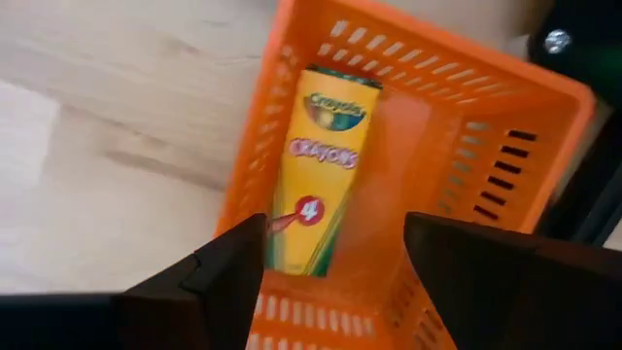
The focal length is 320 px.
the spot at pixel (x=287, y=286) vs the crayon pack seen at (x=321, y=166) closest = crayon pack seen at (x=321, y=166)
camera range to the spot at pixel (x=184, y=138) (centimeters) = 14.9
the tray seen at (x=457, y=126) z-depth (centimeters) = 15.9
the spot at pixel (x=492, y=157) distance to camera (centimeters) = 14.0
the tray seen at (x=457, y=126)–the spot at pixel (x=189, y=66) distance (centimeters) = 13.2
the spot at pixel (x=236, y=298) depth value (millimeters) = 75
